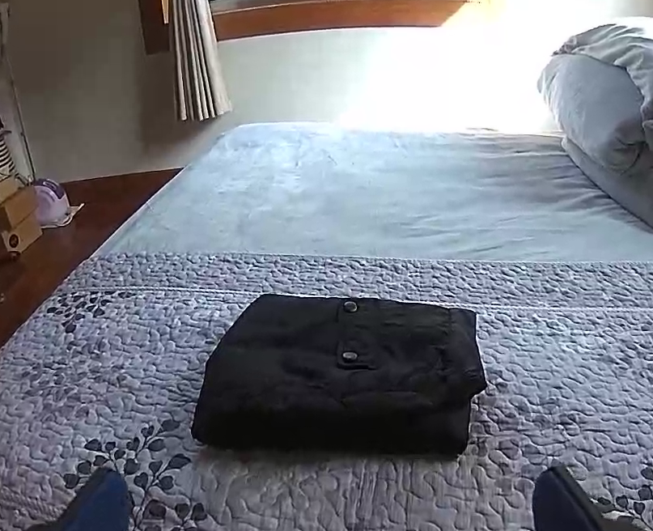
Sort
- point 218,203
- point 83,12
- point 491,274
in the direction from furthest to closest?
point 83,12
point 218,203
point 491,274

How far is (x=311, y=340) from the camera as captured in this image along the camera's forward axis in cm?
60.9

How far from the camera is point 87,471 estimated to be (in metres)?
0.51

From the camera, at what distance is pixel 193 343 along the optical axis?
72.5 cm

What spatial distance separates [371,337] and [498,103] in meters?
1.74

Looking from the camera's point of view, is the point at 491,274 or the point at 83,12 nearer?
the point at 491,274

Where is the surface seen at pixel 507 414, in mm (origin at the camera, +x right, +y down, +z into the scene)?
(220, 175, 552)

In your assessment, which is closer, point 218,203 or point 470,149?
point 218,203

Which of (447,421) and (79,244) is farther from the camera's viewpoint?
(79,244)

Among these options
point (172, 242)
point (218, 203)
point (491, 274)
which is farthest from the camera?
point (218, 203)

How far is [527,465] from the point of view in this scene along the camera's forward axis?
1.572 feet

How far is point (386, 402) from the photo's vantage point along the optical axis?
0.51m

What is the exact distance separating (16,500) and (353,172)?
3.604 ft

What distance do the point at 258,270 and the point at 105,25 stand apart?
199.3cm

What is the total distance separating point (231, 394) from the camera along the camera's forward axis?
21.69 inches

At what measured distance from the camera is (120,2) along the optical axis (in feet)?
6.77

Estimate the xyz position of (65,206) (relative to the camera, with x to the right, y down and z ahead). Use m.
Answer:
(-1.482, -0.380, 2.553)

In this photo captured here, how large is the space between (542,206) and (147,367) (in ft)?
2.97

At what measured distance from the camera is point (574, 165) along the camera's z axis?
128.6cm

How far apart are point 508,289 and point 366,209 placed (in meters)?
0.43

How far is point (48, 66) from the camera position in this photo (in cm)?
225.8

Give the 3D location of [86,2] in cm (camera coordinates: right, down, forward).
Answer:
(-119.9, -138.2, 207.1)

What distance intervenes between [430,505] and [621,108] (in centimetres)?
99.6
